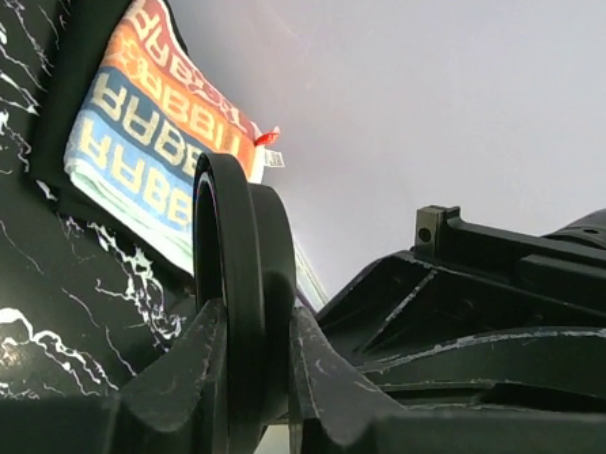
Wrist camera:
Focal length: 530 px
Query: how far between the lid at <242, 275> and the spot at <589, 226>
No need to be exact.
Result: About 18 centimetres.
Query: Pick the farther one: the lid at <242, 275> or the spot at <170, 23>.
Result: The spot at <170, 23>.
Query: Which is at a greater distance from the camera, the spot at <589, 226> or the spot at <377, 57>?
Result: The spot at <377, 57>.
Query: From where the camera is, is the spot at <67, 186> the more distant one compared to the spot at <306, 369>? (yes/no)
Result: Yes.
Query: Tell me how far it is between the spot at <105, 120> and the spot at <377, 57>. No need to be exact.
Result: About 35 centimetres.
Query: I'd like the distance from the camera to the spot at <105, 120>. No need to be exact.
Result: About 50 centimetres.
Query: So how far away from us is the spot at <136, 154> in this picture? No need to be exact.
Result: About 52 centimetres.
Query: I'm wondering how far the spot at <136, 154> is from the spot at <67, 186>. No need to be exact.
Result: About 8 centimetres.
